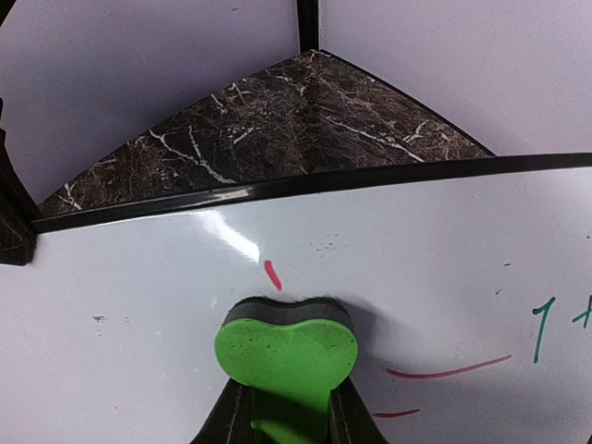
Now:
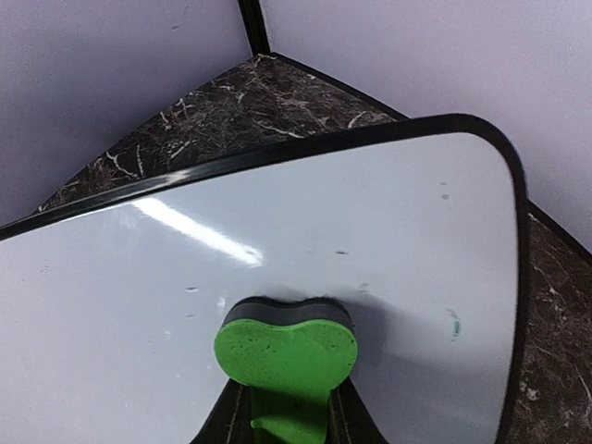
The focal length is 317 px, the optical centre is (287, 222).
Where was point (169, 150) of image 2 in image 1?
[230, 134]
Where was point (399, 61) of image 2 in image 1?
[465, 77]
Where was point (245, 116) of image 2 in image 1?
[311, 109]
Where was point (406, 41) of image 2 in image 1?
[477, 60]
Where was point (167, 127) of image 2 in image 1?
[223, 110]
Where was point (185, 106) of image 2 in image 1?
[240, 92]
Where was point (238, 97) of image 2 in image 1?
[299, 90]
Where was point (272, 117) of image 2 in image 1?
[340, 113]
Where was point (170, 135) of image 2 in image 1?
[228, 119]
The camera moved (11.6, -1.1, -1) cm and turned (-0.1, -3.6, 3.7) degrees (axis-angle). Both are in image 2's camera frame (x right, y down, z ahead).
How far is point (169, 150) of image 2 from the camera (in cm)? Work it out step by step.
Match in image 1: (230, 134)
Lens distortion: too large to triangulate
Depth ≈ 44.6 cm
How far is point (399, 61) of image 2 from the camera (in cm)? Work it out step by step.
Match in image 1: (465, 77)
Lens distortion: too large to triangulate
Depth ≈ 36.8 cm
